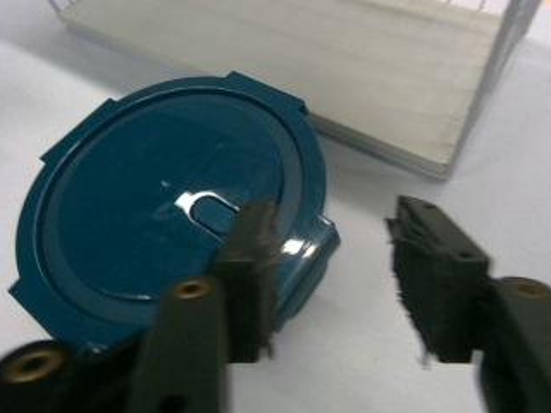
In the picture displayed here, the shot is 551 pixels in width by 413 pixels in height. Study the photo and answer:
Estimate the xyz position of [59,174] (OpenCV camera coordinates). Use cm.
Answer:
(-11.1, -1.6, 20.1)

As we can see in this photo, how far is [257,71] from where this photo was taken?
0.29 m

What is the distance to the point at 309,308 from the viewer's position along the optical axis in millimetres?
211

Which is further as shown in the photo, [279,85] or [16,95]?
[16,95]

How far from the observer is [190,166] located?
18.7 centimetres

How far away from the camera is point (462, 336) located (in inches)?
2.92

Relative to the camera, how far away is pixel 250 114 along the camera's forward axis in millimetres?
195

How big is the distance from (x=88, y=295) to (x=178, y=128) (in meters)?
0.09

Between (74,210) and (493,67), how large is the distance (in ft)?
0.67

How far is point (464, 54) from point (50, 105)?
33.8cm

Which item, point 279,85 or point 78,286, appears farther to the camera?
point 279,85

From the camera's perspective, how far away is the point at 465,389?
0.18 metres

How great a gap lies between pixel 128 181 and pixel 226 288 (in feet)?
0.44

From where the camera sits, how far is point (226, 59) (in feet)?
0.99

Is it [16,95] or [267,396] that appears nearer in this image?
[267,396]

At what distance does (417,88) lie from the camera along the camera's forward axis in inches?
9.87

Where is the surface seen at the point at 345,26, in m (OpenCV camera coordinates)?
(0.056, -0.144, 0.295)

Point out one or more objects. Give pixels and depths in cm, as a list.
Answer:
- lid latch (307, 258): 15.1 cm
